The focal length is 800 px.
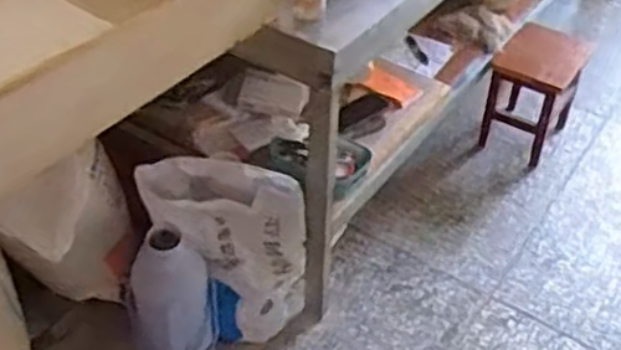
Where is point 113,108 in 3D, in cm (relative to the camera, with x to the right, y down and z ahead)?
(-29.8, -10.1, 121.1)

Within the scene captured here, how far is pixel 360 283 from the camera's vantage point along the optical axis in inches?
80.89

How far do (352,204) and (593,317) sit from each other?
2.304 feet

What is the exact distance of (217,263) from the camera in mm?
1738

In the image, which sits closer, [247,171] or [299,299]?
[247,171]

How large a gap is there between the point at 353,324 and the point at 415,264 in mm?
273

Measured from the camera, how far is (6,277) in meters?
1.58

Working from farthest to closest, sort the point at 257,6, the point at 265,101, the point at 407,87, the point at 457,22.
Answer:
1. the point at 457,22
2. the point at 407,87
3. the point at 265,101
4. the point at 257,6

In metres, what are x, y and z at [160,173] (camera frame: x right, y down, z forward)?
(-0.314, -0.004, 1.680)

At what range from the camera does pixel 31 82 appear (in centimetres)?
109.8

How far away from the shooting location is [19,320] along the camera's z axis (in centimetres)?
163.8

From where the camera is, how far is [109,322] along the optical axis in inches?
77.93

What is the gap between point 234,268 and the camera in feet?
5.82

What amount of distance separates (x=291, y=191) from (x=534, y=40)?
98.0cm

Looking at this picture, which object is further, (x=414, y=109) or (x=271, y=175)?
(x=414, y=109)

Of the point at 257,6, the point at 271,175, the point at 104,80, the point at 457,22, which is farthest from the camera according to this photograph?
the point at 457,22

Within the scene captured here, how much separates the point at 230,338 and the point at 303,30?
0.72 meters

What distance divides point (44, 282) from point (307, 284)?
0.59 metres

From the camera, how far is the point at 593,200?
7.807 feet

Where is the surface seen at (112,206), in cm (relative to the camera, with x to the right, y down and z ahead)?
(-45.7, 7.3, 185.2)

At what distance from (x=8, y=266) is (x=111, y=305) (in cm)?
45.1

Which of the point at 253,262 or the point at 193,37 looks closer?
the point at 193,37

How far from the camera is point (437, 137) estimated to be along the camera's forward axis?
2.44 meters
